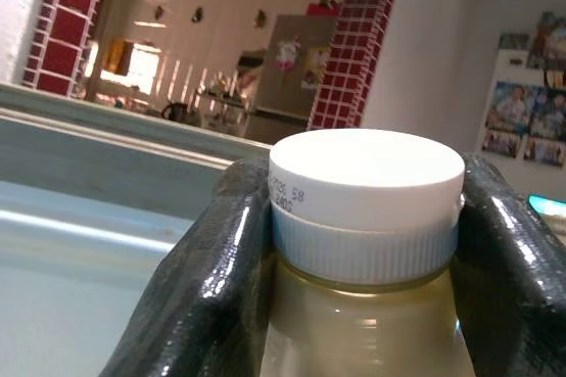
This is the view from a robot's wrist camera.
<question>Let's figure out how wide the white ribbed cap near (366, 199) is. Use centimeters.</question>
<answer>The white ribbed cap near (366, 199) is approximately 3.3 cm in width.</answer>
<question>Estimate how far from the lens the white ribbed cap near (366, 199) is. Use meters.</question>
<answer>The white ribbed cap near (366, 199) lies at roughly 0.064 m from the camera.</answer>
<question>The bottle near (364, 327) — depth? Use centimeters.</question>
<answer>The camera sees the bottle near (364, 327) at a depth of 7.0 cm.</answer>
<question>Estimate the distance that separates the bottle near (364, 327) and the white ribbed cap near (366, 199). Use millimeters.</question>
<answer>From the bottle near (364, 327) to the white ribbed cap near (366, 199) it is 23 mm.</answer>
